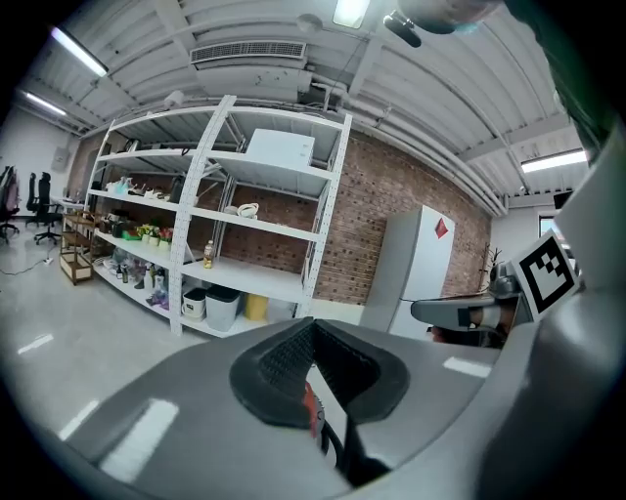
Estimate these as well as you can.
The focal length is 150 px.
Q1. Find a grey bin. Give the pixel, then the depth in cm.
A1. 222,307, 86 cm

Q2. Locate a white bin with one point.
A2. 195,303

